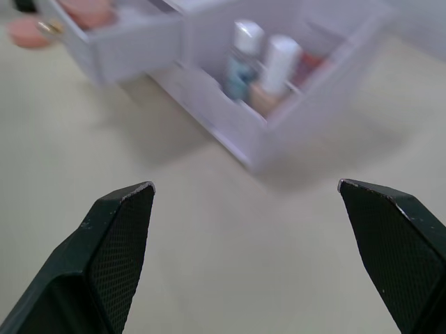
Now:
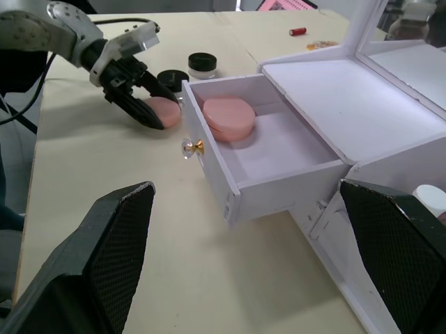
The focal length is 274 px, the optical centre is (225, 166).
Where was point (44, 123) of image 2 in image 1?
out of view
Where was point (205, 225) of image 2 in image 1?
[92, 116]
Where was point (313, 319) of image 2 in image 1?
[194, 159]
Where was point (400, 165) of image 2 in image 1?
[229, 16]
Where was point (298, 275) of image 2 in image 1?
[180, 135]
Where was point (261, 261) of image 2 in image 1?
[148, 132]
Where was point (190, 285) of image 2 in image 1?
[85, 160]
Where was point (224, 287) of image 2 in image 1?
[117, 155]
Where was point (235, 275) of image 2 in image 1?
[125, 145]
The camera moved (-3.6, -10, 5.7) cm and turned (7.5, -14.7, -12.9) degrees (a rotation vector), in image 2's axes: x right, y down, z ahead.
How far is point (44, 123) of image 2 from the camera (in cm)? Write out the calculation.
Match in image 1: out of view, so can't triangulate
Depth ≈ 37.9 cm
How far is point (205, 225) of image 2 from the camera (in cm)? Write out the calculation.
Match in image 1: (92, 116)
Lens distortion: small
Without the rotation = (92, 116) rotated by (-7.5, 14.7, 12.9) degrees = (181, 137)
Parallax in y = 137 − 225 = -88 px
Pixels from centre = 137 − 166 = -29 px
Depth = (focal length × move down − pixels from centre × move ahead) / parallax = (274 × (-10) − (-29) × 5.7) / (-88) = (-2740 − (-165.3)) / (-88) = -2574.7 / (-88) = 29.3 cm
